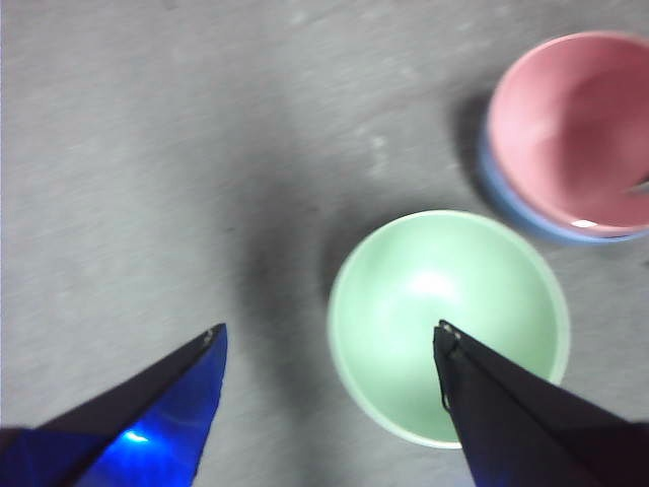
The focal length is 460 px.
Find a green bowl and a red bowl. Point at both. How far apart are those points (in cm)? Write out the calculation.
Green bowl: pixel (426, 285), depth ~ 36.9 cm
Red bowl: pixel (574, 132), depth ~ 39.3 cm
Offset across the image ~ 18.3 cm
Depth offset = 39.3 - 36.9 = 2.4 cm
Distance = sqrt(offset across the image**2 + depth offset**2) = sqrt(18.3**2 + 2.4**2) = 18.5 cm
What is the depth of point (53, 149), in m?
0.431
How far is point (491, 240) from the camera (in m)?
0.324
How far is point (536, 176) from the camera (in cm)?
39.2
